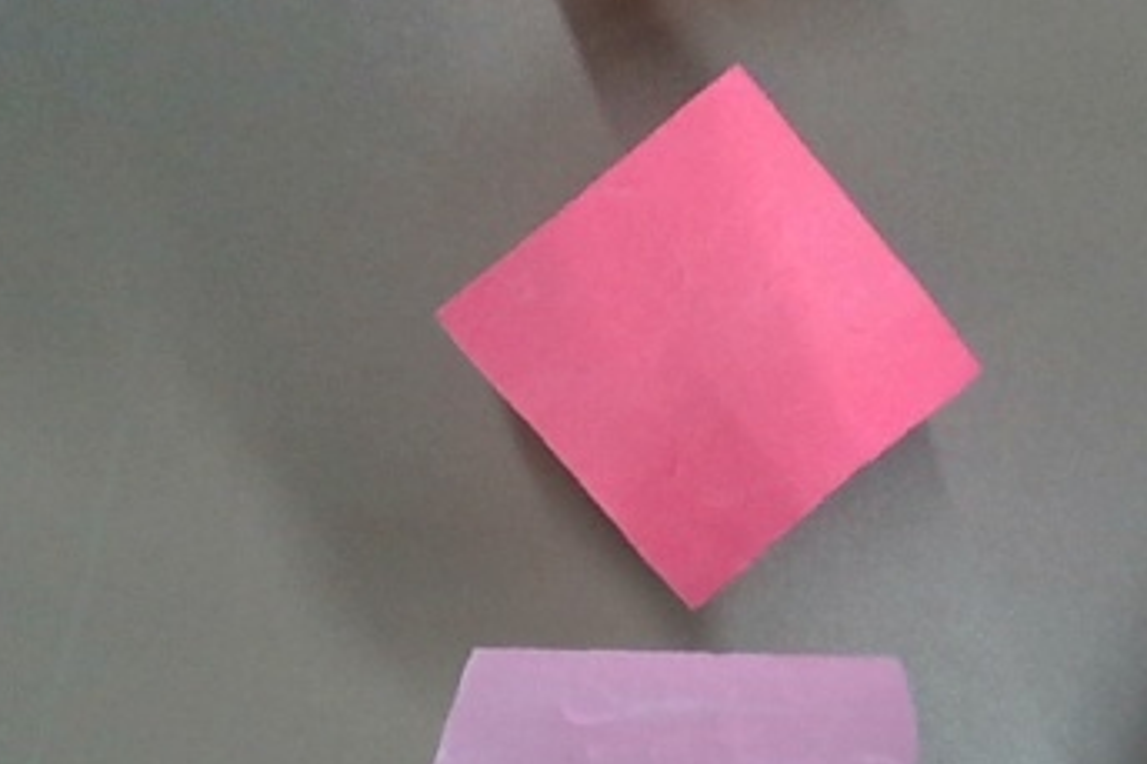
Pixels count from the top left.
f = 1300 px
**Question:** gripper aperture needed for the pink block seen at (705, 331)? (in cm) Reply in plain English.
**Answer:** The true width of the pink block seen at (705, 331) is 5.9 centimetres.

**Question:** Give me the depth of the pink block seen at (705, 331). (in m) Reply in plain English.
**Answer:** The depth of the pink block seen at (705, 331) is 0.197 metres.

